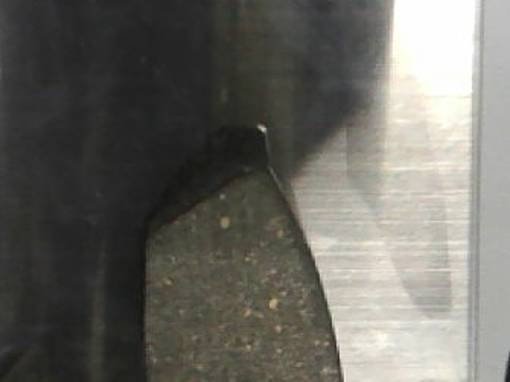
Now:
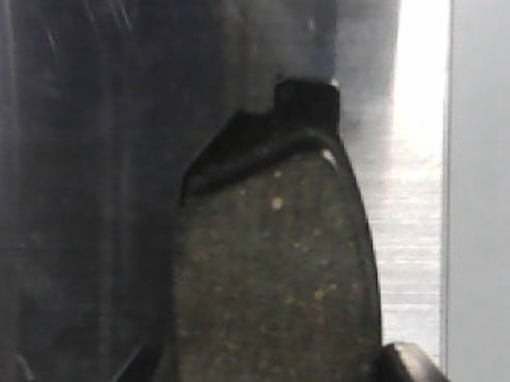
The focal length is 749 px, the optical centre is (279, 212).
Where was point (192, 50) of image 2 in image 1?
[165, 17]
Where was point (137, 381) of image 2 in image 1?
on the gripper
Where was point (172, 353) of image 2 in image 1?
on the gripper
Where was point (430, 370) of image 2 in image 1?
on the gripper
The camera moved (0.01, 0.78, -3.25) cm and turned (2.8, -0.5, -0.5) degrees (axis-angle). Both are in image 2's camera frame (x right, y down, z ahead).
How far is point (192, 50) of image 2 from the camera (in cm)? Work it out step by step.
In image 1: (165, 17)
Lens distortion: small
Without the rotation = (165, 17) rotated by (-2.8, 0.5, 0.5) degrees = (174, 55)
Parallax in x = 174 - 192 = -18 px
Pixels from centre = 174 - 279 = -105 px
Depth = (focal length × move right - pixels from centre × move ahead) / parallax = (749 × 0.01 - (-105) × (-3.25)) / (-18) = (7.49 - 341.25) / (-18) = -333.76 / (-18) = 18.5 cm
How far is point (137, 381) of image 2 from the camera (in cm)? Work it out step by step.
In image 1: it moves with the camera, so can't triangulate
Depth by eye ≈ 10.1 cm
